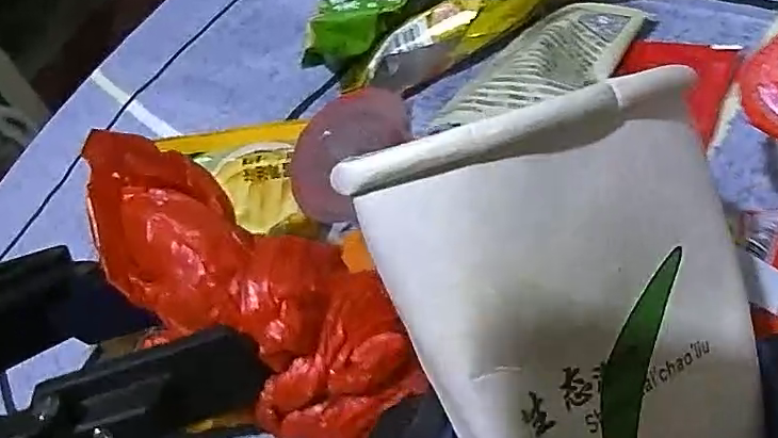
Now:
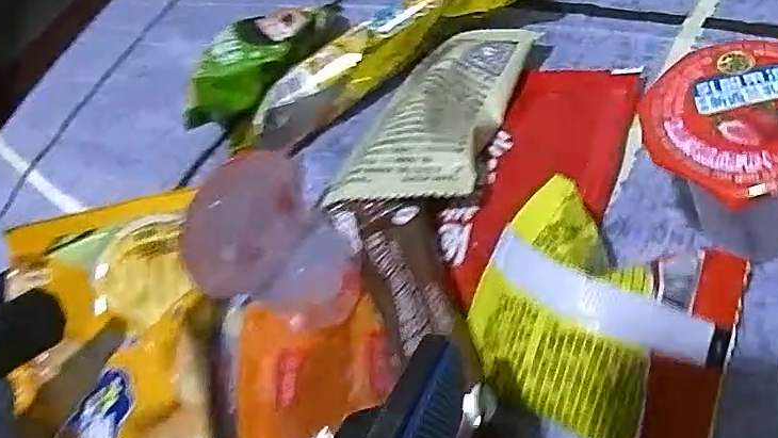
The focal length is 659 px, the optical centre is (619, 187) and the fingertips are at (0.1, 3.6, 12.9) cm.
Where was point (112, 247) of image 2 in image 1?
[218, 170]
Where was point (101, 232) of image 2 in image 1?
[208, 156]
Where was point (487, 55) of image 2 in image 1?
[601, 23]
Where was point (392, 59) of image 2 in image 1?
[507, 19]
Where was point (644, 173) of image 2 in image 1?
[736, 140]
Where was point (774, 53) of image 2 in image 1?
out of view
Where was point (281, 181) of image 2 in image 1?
[394, 119]
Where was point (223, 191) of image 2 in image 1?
[334, 124]
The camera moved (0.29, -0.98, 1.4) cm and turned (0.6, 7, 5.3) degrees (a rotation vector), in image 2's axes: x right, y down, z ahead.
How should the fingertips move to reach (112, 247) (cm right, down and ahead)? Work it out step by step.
In image 1: (218, 170)
Lens distortion: too large to triangulate
Depth ≈ 17.4 cm
Right of the camera ≈ -17.3 cm
Down from the camera ≈ 2.1 cm
Offset = (right, down, depth) - fingertips = (-17.3, 2.1, 17.4) - (0.1, 3.6, 12.9) = (-17.4, -1.5, 4.5) cm
If I closed now, would that point be between the fingertips? no
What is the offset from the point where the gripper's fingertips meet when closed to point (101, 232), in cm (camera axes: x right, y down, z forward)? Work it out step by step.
In image 1: (208, 156)
Lens distortion: too large to triangulate
Depth ≈ 17.5 cm
Right of the camera ≈ -17.9 cm
Down from the camera ≈ 1.6 cm
Offset = (right, down, depth) - fingertips = (-17.9, 1.6, 17.5) - (0.1, 3.6, 12.9) = (-18.0, -2.0, 4.6) cm
If I closed now, would that point be between the fingertips? no
